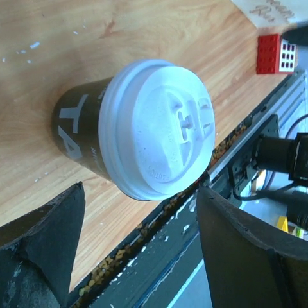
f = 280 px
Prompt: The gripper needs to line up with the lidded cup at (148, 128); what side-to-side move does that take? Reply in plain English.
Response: Estimate: 4 mm right.

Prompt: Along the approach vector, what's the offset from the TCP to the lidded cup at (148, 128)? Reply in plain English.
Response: Looks like 30 mm.

